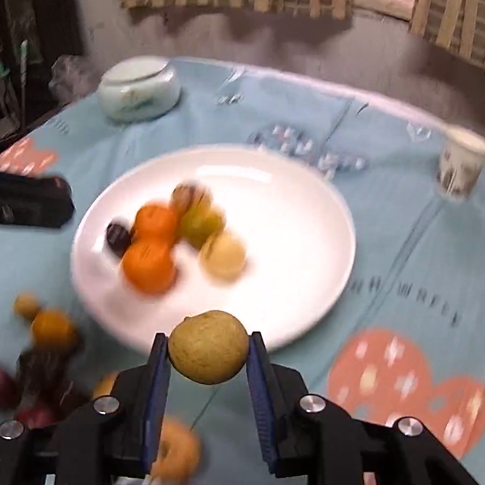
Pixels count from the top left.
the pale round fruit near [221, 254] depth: 263 mm.
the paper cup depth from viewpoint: 286 mm.
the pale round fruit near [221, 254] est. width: 38 mm.
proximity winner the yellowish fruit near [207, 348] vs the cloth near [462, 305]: The yellowish fruit.
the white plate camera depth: 320 mm.
